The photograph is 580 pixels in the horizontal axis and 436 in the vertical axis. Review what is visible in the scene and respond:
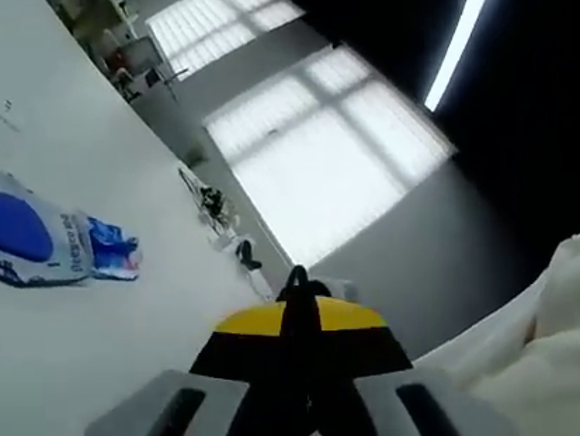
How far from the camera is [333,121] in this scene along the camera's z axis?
2573 mm

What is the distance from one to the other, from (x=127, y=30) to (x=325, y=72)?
7.319 feet

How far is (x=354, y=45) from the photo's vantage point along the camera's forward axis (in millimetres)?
2749

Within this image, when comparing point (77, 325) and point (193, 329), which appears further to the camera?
point (193, 329)

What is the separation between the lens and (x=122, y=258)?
43.8 centimetres

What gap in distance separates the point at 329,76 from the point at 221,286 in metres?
2.487

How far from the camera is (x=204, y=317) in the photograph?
2.076 ft

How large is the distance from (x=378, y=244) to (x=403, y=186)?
54.3 cm

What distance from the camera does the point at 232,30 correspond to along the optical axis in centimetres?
303.6

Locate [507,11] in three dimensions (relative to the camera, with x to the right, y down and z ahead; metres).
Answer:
(1.513, -1.339, 1.243)

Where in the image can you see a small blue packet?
(113, 253)

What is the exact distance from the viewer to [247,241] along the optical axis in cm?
154.4

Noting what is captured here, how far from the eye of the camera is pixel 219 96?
2.751 m

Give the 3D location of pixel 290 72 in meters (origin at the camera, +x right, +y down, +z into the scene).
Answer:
(-0.009, -1.463, 2.746)

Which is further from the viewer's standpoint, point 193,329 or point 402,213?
point 402,213

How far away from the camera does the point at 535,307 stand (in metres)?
0.230

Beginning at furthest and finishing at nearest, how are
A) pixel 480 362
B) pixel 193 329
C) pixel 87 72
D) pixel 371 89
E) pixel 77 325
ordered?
pixel 371 89 > pixel 87 72 > pixel 193 329 > pixel 77 325 > pixel 480 362

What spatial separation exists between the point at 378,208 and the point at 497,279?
1.272 metres

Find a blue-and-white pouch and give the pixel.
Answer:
[14, 231]
